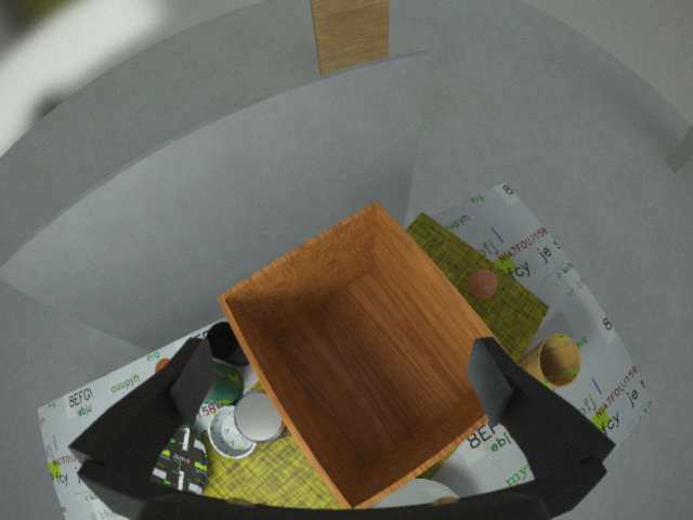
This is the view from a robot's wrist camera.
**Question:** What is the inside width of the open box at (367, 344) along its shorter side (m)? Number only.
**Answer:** 0.204

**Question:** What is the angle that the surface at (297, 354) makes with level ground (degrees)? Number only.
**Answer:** 0

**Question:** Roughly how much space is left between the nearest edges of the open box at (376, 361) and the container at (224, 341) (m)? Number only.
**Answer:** 0.021

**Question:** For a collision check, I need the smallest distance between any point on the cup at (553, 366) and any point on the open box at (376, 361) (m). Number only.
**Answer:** 0.061

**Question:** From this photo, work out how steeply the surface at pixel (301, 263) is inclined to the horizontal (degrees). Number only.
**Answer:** 90

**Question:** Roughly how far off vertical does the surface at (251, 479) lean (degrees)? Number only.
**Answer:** 90

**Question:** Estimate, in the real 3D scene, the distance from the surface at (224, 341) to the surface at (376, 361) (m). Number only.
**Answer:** 0.246

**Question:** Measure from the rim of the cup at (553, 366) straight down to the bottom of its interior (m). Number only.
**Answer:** 0.105

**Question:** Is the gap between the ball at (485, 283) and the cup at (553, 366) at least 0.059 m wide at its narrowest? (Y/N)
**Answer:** Y

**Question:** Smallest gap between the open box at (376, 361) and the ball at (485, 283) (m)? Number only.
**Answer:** 0.096

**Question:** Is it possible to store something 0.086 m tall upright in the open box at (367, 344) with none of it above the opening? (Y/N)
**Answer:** Y

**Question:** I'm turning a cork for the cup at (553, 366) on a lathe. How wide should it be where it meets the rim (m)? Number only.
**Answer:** 0.069

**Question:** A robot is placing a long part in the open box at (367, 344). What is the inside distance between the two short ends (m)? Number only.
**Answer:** 0.252

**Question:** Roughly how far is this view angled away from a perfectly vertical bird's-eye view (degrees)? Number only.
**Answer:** 27

